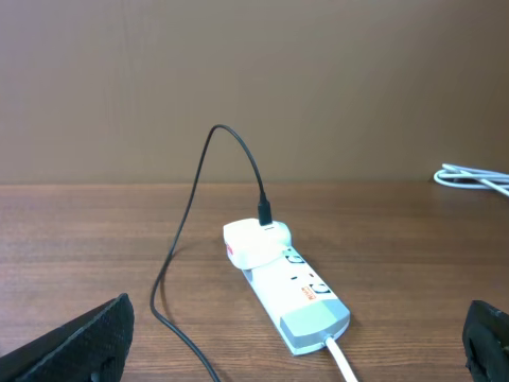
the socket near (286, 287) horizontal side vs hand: Left.
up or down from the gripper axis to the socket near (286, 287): Down.
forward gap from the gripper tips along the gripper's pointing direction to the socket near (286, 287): 204 millimetres.
